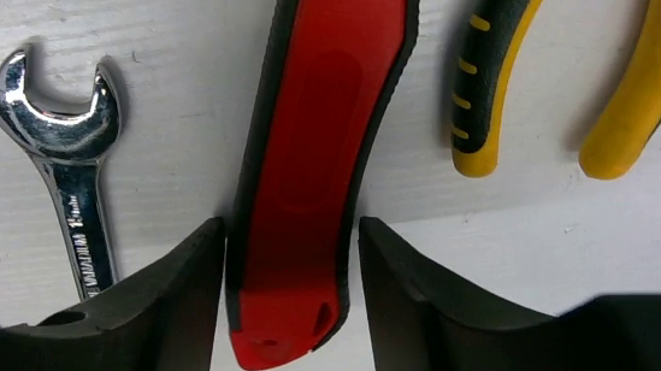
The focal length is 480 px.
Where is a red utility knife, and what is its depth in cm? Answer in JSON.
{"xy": [344, 29], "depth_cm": 10.3}
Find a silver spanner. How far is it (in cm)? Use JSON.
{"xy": [66, 146], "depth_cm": 12.8}
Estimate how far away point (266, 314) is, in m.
0.144
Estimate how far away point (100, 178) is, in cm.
13.6
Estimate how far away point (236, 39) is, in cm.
11.9
